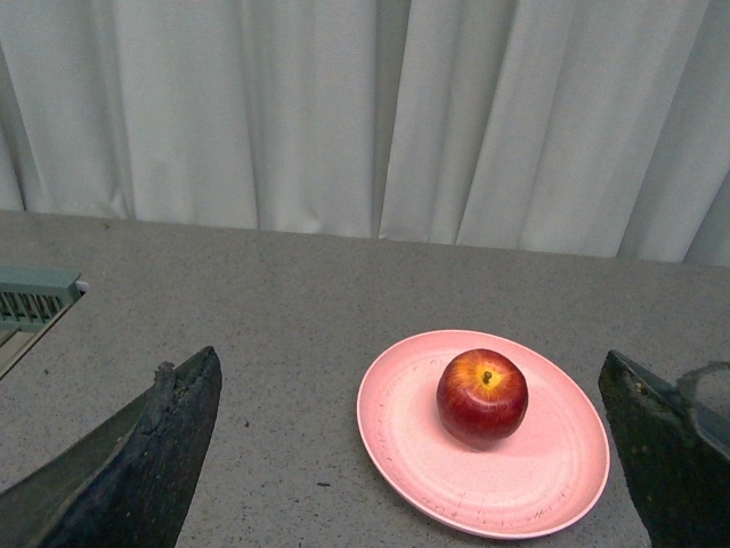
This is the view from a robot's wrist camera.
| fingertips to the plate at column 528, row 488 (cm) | 34.4 |
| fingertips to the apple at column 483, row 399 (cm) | 30.1 |
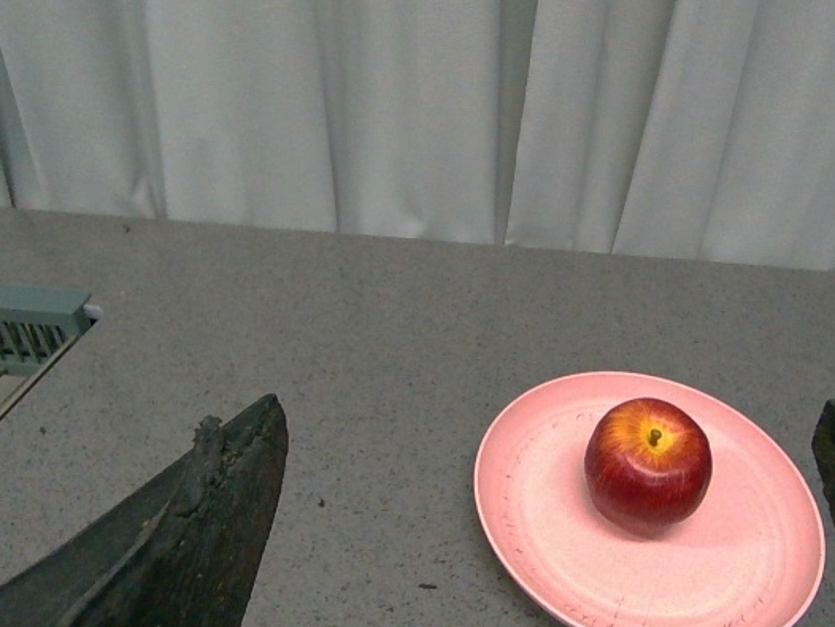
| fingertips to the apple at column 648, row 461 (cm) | 30.2 |
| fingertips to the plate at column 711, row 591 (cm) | 34.4 |
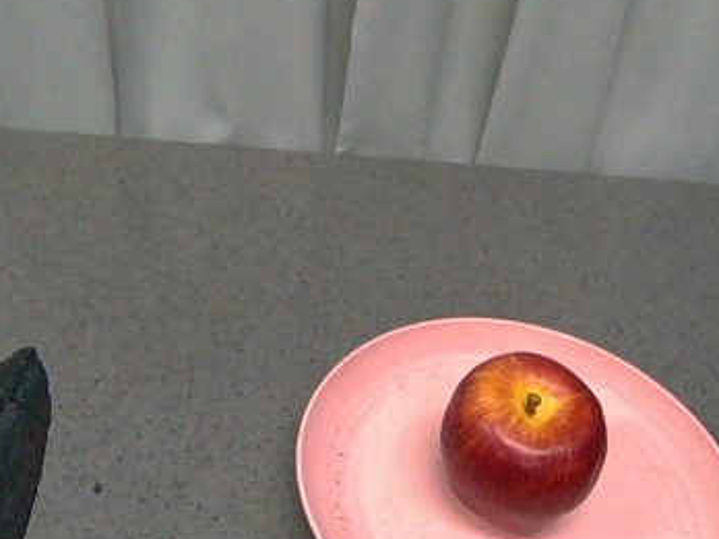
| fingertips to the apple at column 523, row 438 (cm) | 30.1 |
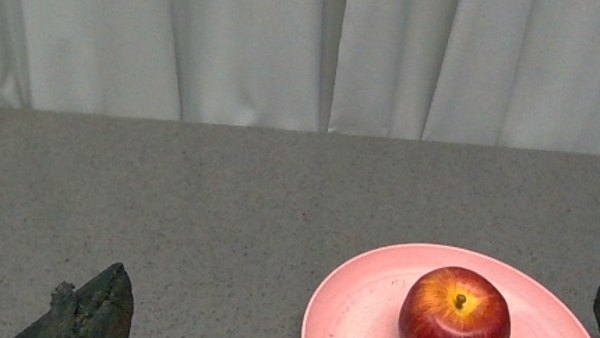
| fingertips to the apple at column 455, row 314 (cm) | 30.4 |
